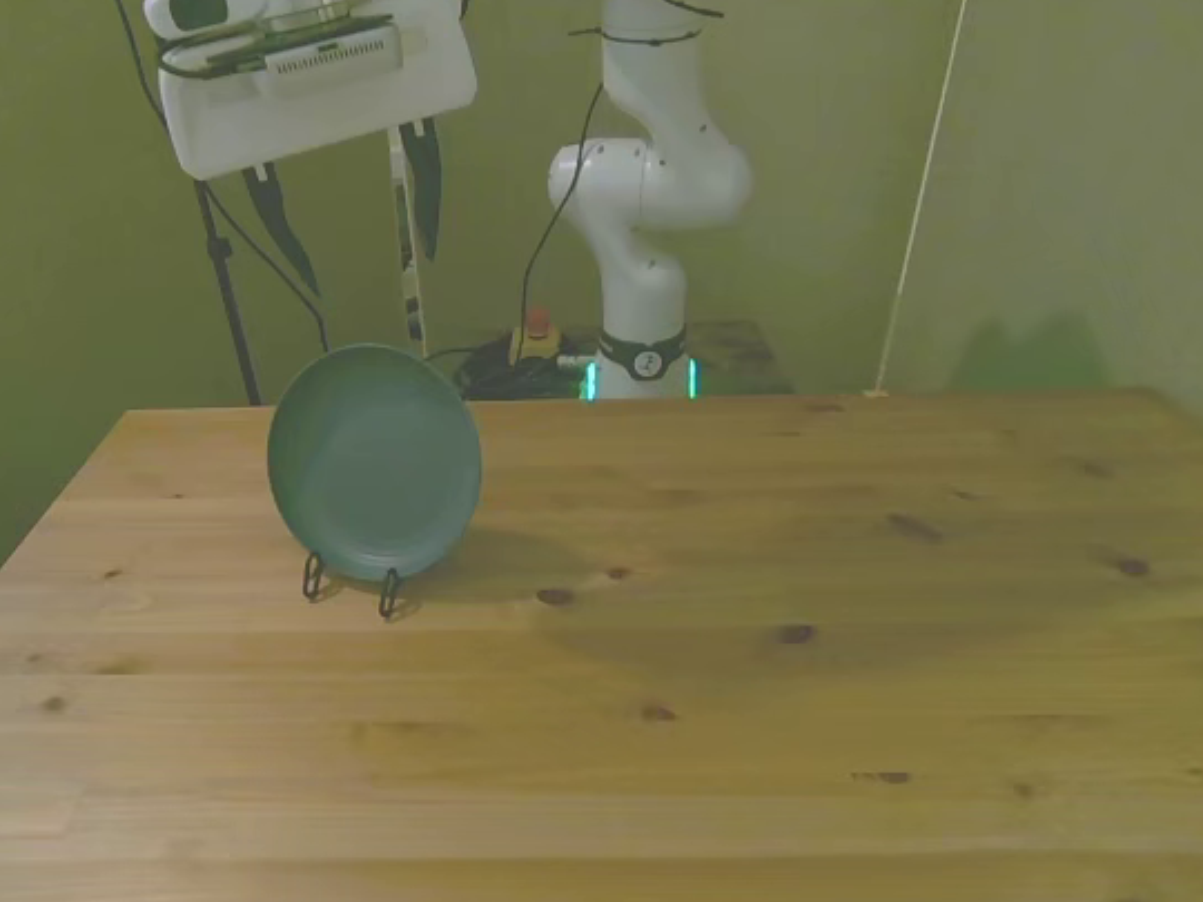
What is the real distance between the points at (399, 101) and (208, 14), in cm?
12.3
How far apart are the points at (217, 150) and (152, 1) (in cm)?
8.7
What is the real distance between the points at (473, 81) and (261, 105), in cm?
13.6
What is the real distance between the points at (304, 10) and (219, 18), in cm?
4.8
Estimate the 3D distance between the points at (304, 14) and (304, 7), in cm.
1.4
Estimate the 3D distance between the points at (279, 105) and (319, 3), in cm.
6.8
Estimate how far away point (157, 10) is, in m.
0.481
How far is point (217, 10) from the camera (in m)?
0.488
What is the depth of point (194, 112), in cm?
52.5
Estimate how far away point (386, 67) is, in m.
0.547
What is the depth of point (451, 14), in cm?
54.3
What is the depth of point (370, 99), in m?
0.553
